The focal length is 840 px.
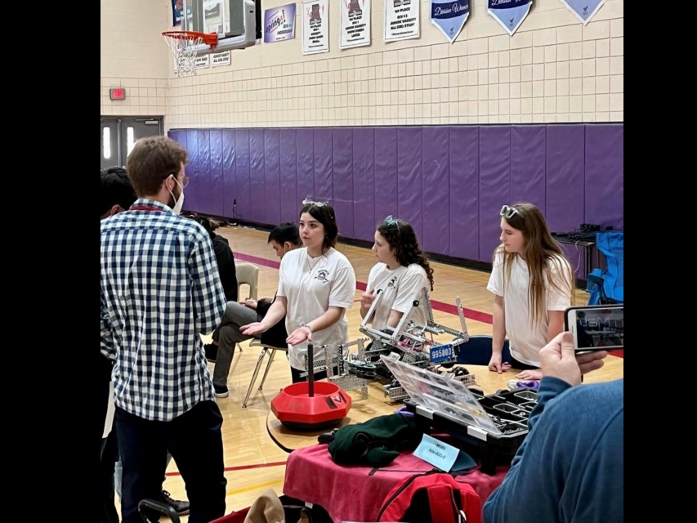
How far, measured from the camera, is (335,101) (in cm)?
1487

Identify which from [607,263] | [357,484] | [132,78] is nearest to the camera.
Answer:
[357,484]

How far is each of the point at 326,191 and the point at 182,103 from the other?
627 cm

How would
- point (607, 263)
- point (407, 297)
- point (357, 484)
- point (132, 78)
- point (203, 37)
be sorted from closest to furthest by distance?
point (357, 484), point (407, 297), point (607, 263), point (203, 37), point (132, 78)

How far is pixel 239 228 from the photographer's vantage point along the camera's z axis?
18024mm

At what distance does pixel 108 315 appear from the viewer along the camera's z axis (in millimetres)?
3165

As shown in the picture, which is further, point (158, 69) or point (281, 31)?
point (158, 69)

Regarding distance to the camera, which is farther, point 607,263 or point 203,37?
point 203,37

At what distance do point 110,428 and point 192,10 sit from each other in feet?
41.0

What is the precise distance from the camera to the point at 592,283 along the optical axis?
963cm

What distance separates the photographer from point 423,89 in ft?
42.5

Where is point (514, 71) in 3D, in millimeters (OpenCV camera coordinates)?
(2261, -2590, 11410)

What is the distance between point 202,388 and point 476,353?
6.89 feet

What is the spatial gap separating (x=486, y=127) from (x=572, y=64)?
1655 mm

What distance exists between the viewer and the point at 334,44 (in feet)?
48.5

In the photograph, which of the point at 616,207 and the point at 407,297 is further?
the point at 616,207

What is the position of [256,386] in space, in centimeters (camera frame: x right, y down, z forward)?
(-76, 103, 690)

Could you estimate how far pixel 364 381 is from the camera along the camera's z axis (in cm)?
403

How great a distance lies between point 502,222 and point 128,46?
53.9ft

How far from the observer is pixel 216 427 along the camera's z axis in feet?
10.8

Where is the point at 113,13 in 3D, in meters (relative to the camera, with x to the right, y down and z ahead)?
(-5.28, -5.56, 18.92)

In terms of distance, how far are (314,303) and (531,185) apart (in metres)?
6.85

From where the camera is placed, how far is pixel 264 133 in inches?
662
